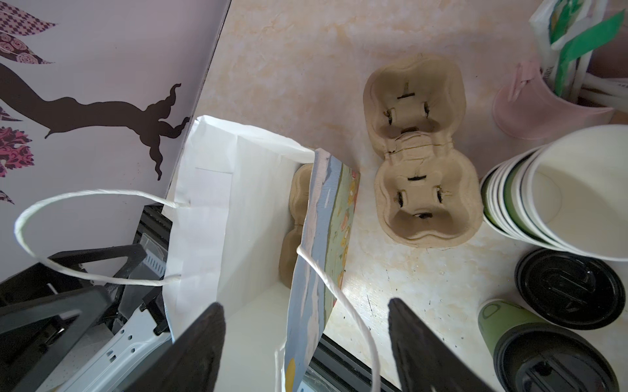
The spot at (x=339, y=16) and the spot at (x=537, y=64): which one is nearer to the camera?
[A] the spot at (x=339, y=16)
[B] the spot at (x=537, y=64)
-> [B] the spot at (x=537, y=64)
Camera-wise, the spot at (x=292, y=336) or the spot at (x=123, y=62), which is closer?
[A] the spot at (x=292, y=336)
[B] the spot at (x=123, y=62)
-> [A] the spot at (x=292, y=336)
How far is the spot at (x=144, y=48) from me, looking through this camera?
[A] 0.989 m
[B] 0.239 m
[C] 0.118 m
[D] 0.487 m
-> [D] 0.487 m
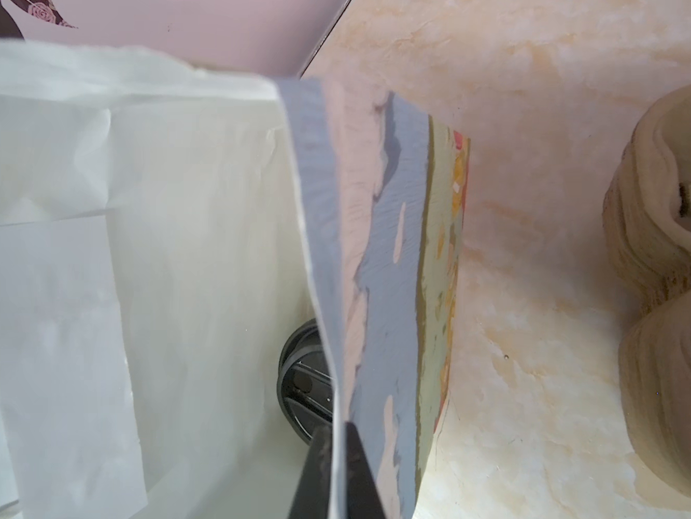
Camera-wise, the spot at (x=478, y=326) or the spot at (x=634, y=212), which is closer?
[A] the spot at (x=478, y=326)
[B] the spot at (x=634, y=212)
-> [B] the spot at (x=634, y=212)
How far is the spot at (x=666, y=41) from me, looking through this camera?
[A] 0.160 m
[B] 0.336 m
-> [B] 0.336 m
